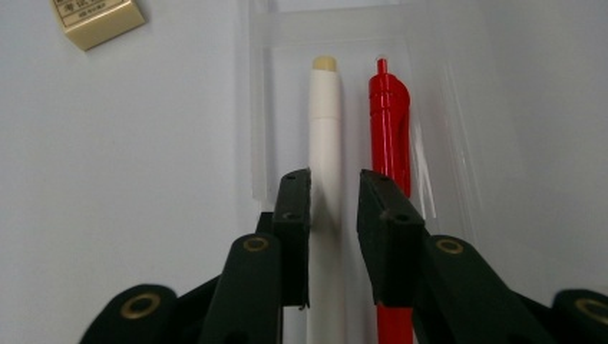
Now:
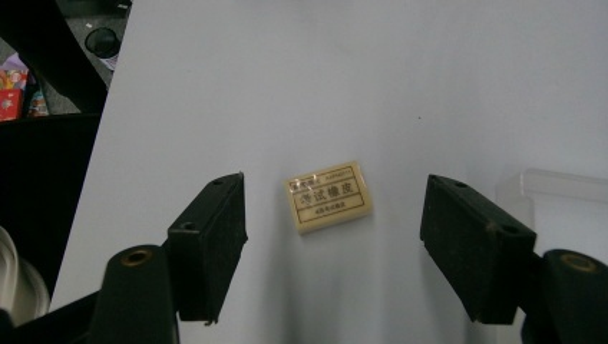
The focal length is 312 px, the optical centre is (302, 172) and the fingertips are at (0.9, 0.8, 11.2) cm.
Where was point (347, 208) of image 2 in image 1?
[108, 7]
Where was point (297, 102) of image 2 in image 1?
out of view
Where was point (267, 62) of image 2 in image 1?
out of view
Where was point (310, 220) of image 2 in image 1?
[75, 23]
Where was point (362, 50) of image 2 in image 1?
out of view
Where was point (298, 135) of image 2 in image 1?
out of view
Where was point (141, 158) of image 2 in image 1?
out of view
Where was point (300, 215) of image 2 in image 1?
[64, 21]
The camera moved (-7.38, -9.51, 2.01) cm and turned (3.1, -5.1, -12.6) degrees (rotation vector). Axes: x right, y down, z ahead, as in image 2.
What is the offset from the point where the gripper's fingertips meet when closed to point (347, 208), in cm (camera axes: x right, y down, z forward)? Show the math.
Same point in image 1: (108, 7)
Lens distortion: small
Without the rotation = (108, 7) rotated by (-3.1, 5.1, 12.6) degrees = (184, 2)
Shift in y = 2 - 208 = -206 px
Pixels from centre = 2 - 172 = -170 px
Depth = (focal length * move down - pixels from centre * move ahead) / shift = (312 * (-9.51) - (-170) * 2.01) / (-206) = (-2967.12 - (-341.7)) / (-206) = -2625.42 / (-206) = 12.7 cm
Right of the camera = (x - centre x) * depth / focal length = (347 - 302) * 12.7 / 312 = 1.8 cm
Down from the camera = (y - centre y) * depth / focal length = (208 - 172) * 12.7 / 312 = 1.5 cm
From the fingertips = (right, down, depth) - fingertips = (1.8, 1.5, 12.7) - (0.9, 0.8, 11.2) = (0.9, 0.7, 1.5) cm
Would the fingertips close on that exact spot? maybe
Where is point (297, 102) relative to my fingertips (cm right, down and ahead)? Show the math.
Same point in image 1: out of view, so can't triangulate
Depth ≈ 15.7 cm
Right of the camera = (x - centre x) * depth / focal length = (297 - 302) * 15.7 / 312 = -0.3 cm
Down from the camera = (y - centre y) * depth / focal length = (102 - 172) * 15.7 / 312 = -3.5 cm
From the fingertips = (right, down, depth) - fingertips = (-0.3, -3.5, 15.7) - (0.9, 0.8, 11.2) = (-1.2, -4.3, 4.5) cm
Would the fingertips close on that exact spot? no
